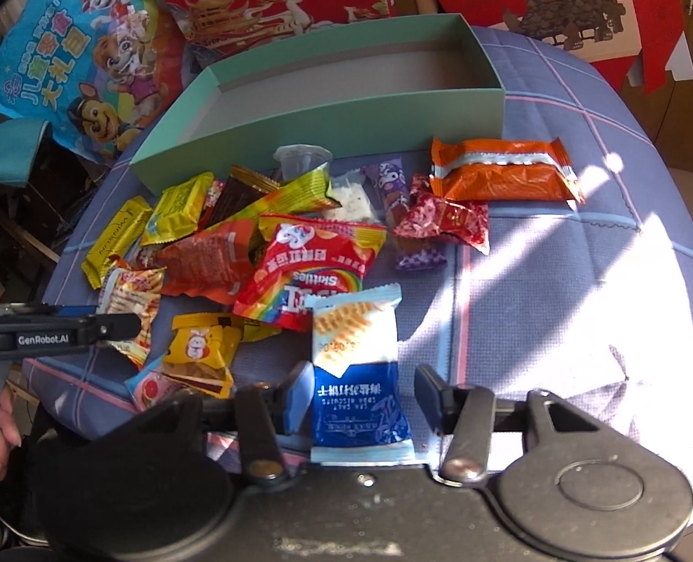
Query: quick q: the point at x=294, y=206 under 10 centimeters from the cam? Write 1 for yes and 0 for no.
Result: 0
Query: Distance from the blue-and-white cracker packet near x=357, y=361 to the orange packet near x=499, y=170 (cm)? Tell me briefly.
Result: Around 16.0 centimeters.
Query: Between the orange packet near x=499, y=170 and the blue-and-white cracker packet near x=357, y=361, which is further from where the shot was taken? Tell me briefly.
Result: The orange packet lies farther out.
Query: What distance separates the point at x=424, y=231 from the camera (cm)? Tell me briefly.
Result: I'd estimate 18.9 centimeters.
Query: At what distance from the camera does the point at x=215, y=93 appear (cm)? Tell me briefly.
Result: I'd say 44.4 centimeters.
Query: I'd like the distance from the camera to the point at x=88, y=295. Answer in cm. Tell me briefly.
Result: Roughly 30.4 centimeters.
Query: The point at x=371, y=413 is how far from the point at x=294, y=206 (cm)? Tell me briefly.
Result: My estimate is 13.5 centimeters.
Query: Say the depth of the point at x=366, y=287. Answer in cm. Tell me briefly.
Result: Roughly 21.4 centimeters.
